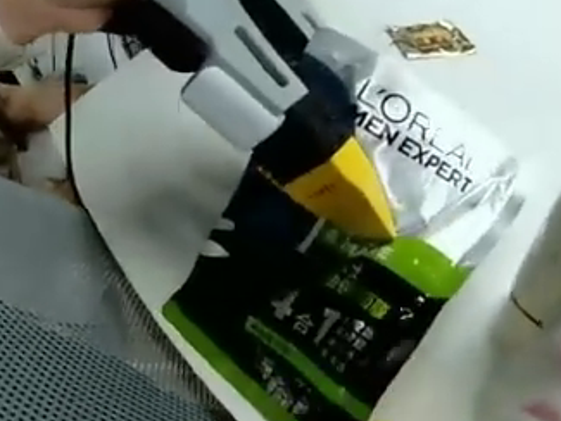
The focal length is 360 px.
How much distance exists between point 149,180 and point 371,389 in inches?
7.51

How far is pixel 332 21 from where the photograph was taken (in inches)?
12.60

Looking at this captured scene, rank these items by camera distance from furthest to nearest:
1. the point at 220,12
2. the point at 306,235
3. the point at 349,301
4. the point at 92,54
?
1. the point at 92,54
2. the point at 306,235
3. the point at 349,301
4. the point at 220,12

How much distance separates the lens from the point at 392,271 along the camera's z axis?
0.130 metres

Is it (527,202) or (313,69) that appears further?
(527,202)

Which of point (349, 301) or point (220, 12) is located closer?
point (220, 12)

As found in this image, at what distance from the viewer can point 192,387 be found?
153 millimetres

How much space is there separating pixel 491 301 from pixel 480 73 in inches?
7.15

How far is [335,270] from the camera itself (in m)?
0.140

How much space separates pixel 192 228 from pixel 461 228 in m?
0.138

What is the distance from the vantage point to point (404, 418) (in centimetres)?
11.5

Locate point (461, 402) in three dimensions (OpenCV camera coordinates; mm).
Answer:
(68, 73, 111)

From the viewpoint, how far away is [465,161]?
11.7cm

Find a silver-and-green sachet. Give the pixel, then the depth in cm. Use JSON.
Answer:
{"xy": [371, 264], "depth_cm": 13.4}

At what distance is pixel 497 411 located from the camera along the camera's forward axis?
105 millimetres

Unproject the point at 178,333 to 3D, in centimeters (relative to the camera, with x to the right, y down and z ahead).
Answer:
(-5.0, 5.7, 16.2)

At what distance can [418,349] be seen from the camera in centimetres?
13.0

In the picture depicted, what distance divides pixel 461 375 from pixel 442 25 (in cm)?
30.2
